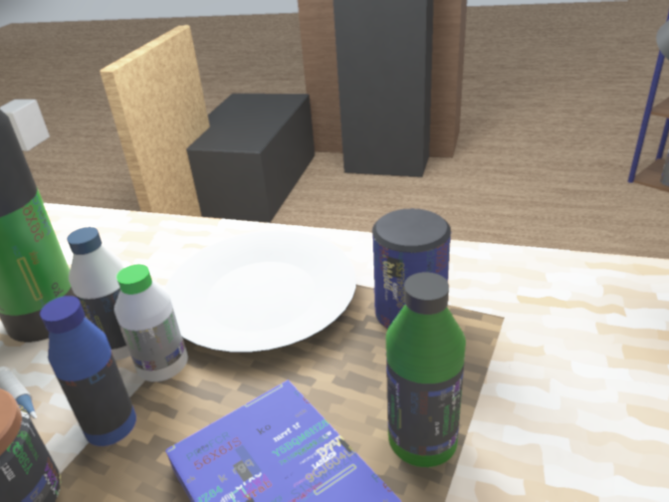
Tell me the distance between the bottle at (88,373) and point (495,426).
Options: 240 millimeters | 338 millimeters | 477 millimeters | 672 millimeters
338 millimeters
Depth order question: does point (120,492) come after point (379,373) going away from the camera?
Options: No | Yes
No
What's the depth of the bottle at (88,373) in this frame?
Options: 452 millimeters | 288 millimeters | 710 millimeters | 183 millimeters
452 millimeters
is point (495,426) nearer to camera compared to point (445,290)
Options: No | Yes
No
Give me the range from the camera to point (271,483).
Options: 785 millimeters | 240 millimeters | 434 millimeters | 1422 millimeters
434 millimeters
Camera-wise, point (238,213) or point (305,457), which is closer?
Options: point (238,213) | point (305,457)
point (305,457)
